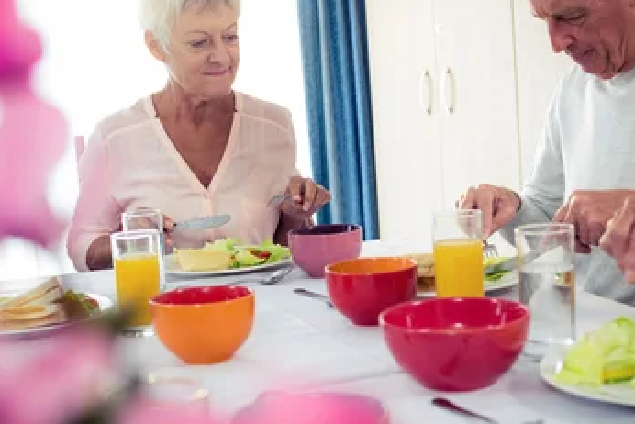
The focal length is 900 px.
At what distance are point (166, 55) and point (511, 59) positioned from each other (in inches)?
56.0

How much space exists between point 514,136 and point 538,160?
1.21 metres

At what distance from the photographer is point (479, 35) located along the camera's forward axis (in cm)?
345

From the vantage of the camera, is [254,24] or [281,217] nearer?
[281,217]

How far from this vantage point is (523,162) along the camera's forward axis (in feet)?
10.9

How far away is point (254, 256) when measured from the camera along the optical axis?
5.95ft

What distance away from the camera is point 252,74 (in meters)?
4.13

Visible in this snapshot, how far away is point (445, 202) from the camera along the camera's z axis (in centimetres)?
382

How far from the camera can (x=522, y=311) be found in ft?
3.29

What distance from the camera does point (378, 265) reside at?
1.39 m

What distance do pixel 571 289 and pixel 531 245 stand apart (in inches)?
3.0

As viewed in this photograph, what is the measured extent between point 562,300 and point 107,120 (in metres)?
1.52

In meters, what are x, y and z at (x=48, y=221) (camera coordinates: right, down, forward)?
(-0.06, 0.00, 0.21)

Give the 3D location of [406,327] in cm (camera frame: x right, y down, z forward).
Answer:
(10, 13, 101)

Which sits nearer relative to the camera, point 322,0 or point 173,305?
point 173,305

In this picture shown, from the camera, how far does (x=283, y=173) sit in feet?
8.04

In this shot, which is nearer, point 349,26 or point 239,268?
point 239,268

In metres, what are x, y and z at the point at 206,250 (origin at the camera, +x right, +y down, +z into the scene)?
(-0.21, 0.07, 1.75)

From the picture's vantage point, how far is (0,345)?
1179 millimetres

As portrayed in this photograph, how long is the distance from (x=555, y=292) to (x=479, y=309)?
0.16m

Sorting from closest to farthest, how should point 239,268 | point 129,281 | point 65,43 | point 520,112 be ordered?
1. point 65,43
2. point 129,281
3. point 239,268
4. point 520,112

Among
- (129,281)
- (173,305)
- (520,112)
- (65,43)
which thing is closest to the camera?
(65,43)

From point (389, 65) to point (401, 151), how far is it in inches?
15.7
